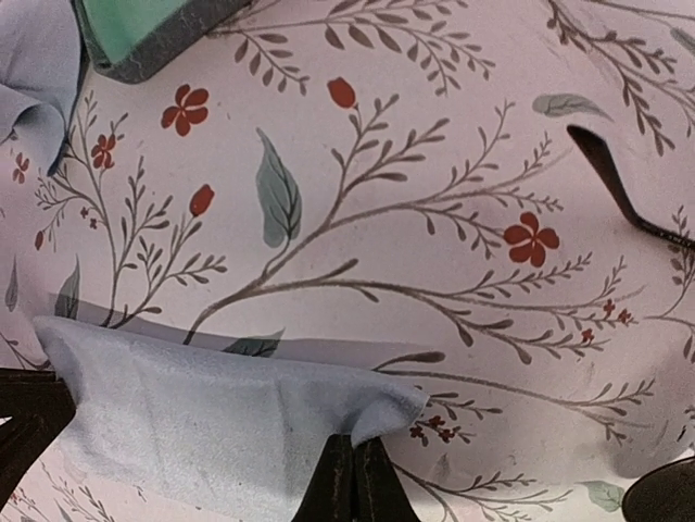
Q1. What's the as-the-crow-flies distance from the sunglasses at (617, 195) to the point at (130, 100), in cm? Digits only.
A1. 15.2

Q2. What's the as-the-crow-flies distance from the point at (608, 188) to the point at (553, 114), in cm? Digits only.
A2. 2.5

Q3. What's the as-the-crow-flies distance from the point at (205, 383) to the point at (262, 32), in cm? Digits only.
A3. 10.4

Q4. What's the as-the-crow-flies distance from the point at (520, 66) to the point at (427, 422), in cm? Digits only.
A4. 10.1

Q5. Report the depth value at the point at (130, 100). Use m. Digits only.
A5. 0.101

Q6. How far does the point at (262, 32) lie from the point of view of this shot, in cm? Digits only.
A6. 9.3

